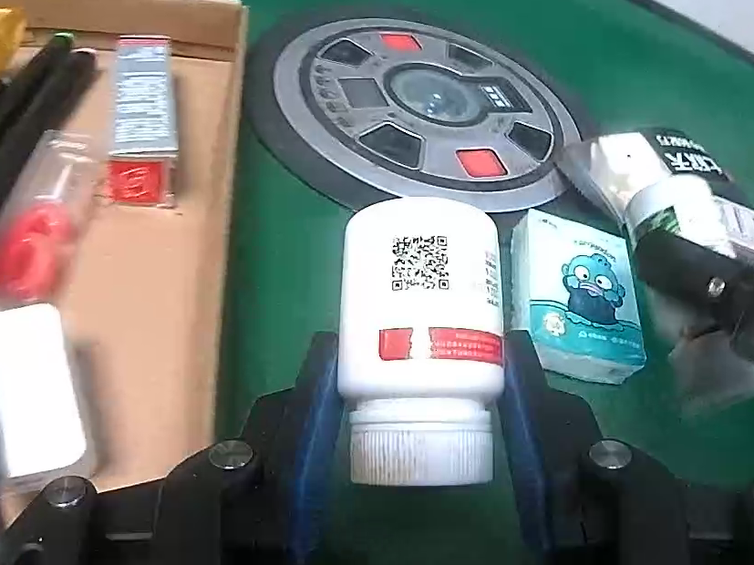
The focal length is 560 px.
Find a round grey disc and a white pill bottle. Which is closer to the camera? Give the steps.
Round grey disc: pixel (413, 110), depth: about 30.7 cm
White pill bottle: pixel (419, 265), depth: about 10.6 cm
Comparison: 10.6 < 30.7
Closer to the camera: white pill bottle
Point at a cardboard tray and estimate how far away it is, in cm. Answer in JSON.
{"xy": [194, 229], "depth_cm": 20.7}
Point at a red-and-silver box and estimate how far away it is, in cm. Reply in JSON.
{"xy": [144, 128], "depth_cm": 19.8}
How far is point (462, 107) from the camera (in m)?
0.324
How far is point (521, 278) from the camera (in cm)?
22.4
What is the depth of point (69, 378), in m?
0.126
